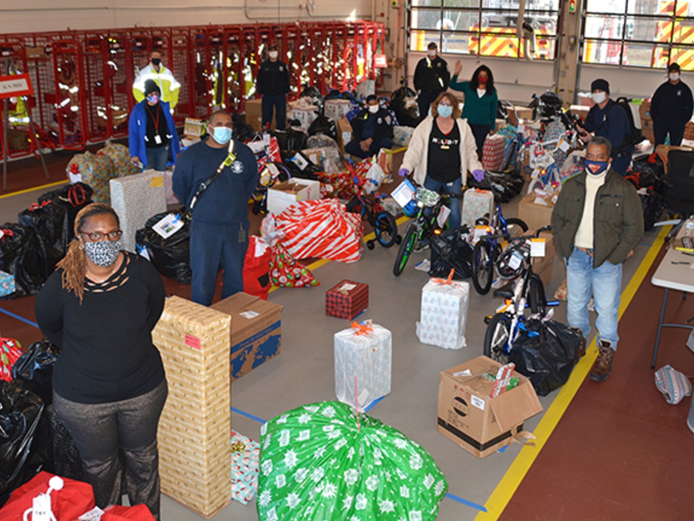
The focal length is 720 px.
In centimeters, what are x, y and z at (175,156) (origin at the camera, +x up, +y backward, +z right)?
(142, -988, -235)

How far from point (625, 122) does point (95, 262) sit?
7.73 metres

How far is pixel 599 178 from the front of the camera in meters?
5.49

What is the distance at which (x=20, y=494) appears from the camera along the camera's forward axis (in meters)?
3.20

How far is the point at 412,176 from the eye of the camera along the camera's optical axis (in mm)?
8096

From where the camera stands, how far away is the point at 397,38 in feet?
68.0

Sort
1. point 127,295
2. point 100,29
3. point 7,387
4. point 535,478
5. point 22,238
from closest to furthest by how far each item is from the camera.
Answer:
point 127,295
point 7,387
point 535,478
point 22,238
point 100,29

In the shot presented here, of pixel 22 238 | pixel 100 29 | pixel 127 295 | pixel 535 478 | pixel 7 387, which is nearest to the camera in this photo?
pixel 127 295

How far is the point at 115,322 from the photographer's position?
3214 millimetres

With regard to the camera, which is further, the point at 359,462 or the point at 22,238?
the point at 22,238

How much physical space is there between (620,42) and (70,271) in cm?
1698

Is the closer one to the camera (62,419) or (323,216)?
(62,419)

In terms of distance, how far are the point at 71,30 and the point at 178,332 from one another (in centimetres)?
1024

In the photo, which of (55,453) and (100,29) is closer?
(55,453)

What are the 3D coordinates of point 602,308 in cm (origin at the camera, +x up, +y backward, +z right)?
(-38, -578, 204)

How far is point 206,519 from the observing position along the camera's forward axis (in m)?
4.12

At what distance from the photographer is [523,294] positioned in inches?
237

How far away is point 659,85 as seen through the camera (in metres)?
17.2

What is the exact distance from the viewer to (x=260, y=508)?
3.77m

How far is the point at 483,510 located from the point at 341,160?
7.72 metres

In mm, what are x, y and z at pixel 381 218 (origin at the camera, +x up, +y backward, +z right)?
(489, -8446, 409)

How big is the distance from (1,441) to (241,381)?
2.20 m

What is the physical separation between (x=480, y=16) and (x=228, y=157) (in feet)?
50.1
